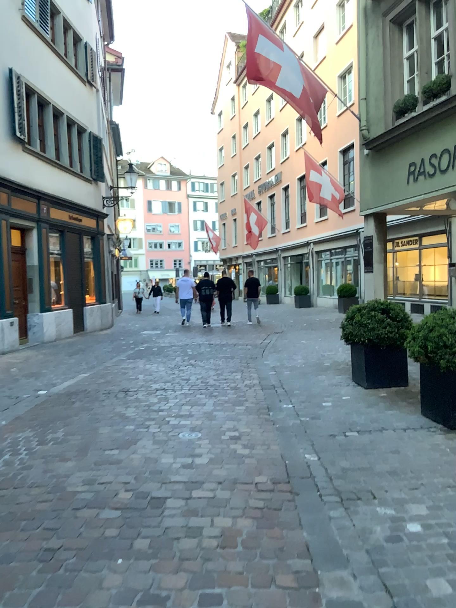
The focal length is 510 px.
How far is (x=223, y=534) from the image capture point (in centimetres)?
255

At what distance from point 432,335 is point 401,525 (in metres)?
1.89

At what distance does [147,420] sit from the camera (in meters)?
4.57

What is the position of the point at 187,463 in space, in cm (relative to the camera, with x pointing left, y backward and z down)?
(27, -352, 115)

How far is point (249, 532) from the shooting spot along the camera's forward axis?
2582 mm

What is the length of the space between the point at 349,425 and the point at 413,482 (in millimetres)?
1245

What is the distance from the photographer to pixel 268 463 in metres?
3.56

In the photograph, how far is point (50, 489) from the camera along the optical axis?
313 cm

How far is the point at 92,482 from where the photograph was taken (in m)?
3.21

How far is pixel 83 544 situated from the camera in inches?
96.0

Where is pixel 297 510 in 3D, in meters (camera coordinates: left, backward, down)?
(-0.39, -2.84, 1.20)

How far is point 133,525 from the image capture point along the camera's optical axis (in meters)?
2.63

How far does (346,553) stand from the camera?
2.40 m

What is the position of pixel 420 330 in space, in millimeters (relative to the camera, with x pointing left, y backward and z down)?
(-1694, -4438, 287)
